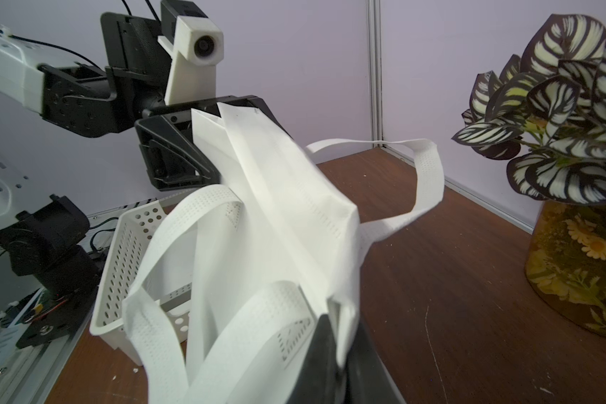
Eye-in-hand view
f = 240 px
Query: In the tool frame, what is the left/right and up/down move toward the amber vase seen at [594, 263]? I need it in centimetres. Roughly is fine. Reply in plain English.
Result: To center the amber vase seen at [594, 263] on the tool axis, the gripper moves 27 cm to the right and 9 cm down.
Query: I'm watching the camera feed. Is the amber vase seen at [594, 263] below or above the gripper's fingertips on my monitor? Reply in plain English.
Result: In the image, the amber vase seen at [594, 263] is above the gripper's fingertips.
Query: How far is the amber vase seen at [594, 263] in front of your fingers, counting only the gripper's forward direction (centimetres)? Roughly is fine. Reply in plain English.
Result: To be level with the amber vase seen at [594, 263], the gripper must still advance 13 cm.
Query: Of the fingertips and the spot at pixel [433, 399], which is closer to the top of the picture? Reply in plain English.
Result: The fingertips are closer to the top edge than the spot at pixel [433, 399].
